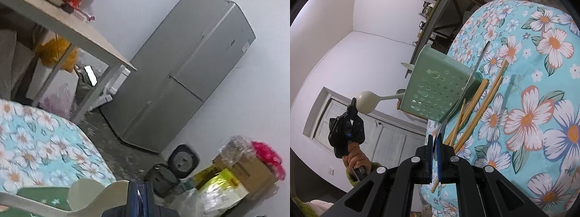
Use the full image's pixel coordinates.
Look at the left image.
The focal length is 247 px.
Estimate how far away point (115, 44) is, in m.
2.33
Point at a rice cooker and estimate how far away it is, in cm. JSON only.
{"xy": [179, 158], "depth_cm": 202.5}
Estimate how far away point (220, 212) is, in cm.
165.9
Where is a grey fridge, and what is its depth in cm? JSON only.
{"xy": [179, 82], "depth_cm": 211.8}
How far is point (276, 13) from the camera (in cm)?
221.9
